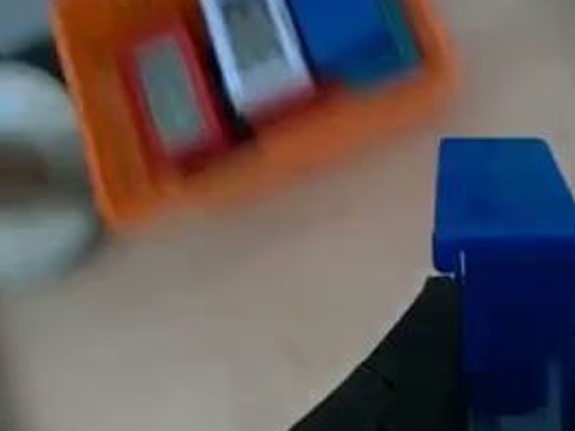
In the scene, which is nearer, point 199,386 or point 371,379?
point 371,379

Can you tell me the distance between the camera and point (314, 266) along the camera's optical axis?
32.1 centimetres

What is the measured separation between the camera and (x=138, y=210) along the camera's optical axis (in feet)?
0.975

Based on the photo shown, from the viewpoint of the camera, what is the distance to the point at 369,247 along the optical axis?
313mm

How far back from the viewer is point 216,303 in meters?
0.337

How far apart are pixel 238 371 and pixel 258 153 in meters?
0.102

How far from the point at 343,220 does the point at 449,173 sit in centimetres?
22.1

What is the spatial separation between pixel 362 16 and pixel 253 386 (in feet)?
0.550

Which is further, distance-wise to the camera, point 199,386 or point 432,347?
point 199,386

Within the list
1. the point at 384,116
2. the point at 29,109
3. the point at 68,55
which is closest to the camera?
the point at 384,116

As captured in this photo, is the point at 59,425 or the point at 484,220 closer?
the point at 484,220

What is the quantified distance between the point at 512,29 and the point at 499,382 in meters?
0.259

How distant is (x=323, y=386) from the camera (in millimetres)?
313

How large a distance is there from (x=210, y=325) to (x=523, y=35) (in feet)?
0.633

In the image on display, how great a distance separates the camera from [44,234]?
35.4 centimetres

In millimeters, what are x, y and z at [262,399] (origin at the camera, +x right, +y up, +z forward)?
(-9, -80, 323)

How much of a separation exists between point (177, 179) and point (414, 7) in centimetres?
12.1

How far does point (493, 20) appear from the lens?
30.4cm

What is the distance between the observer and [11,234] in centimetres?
35.7

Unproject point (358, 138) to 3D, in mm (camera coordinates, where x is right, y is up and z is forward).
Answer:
(32, 35, 319)

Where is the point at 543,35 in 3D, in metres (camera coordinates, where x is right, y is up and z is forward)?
(0.113, 0.080, 0.295)

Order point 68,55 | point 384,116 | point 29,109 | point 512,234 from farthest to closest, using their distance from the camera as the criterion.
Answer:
1. point 29,109
2. point 68,55
3. point 384,116
4. point 512,234

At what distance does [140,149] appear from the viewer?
1.063 feet
